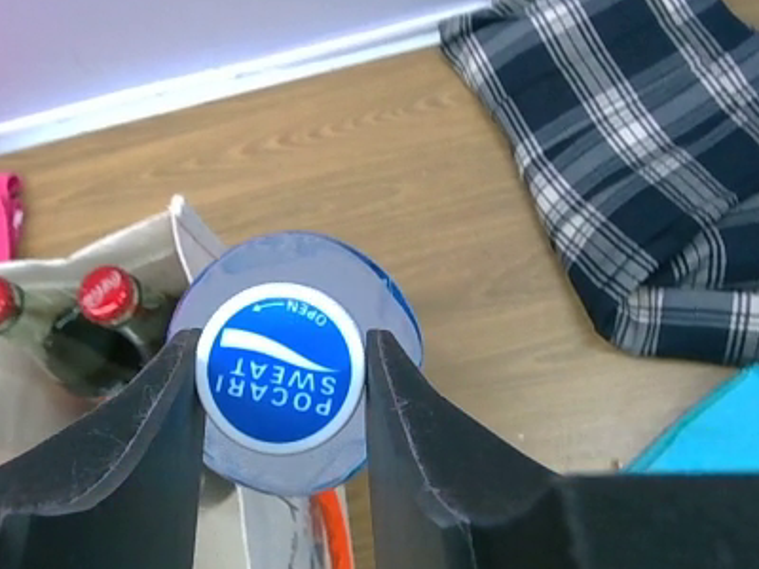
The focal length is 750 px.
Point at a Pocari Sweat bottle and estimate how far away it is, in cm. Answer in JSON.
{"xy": [283, 310], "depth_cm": 13.3}
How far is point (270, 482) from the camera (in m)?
0.153
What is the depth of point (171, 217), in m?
0.378
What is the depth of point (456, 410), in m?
0.100
